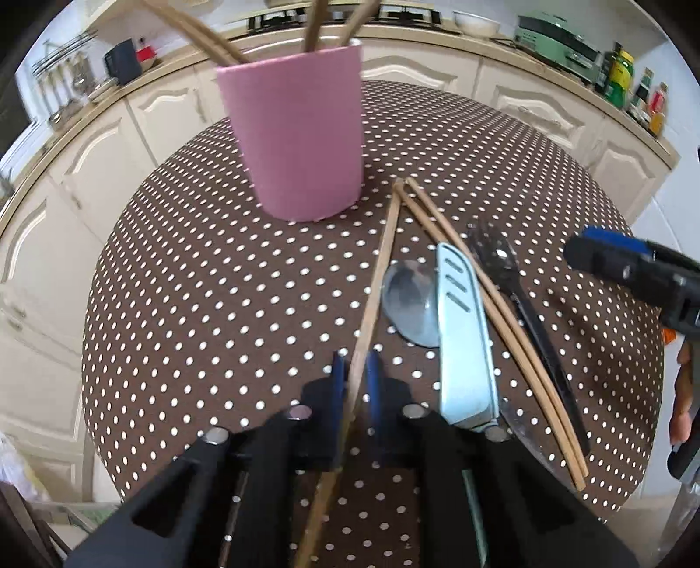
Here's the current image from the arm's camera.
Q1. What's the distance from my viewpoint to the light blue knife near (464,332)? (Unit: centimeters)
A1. 11.9 centimeters

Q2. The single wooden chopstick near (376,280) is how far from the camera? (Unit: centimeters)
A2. 14.5 centimeters

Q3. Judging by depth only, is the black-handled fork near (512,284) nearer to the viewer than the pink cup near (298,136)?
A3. No

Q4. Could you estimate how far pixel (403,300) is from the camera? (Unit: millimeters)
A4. 136 millimeters

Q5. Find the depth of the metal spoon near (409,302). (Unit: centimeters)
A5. 13.5 centimeters

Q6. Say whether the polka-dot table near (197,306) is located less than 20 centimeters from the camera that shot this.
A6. Yes

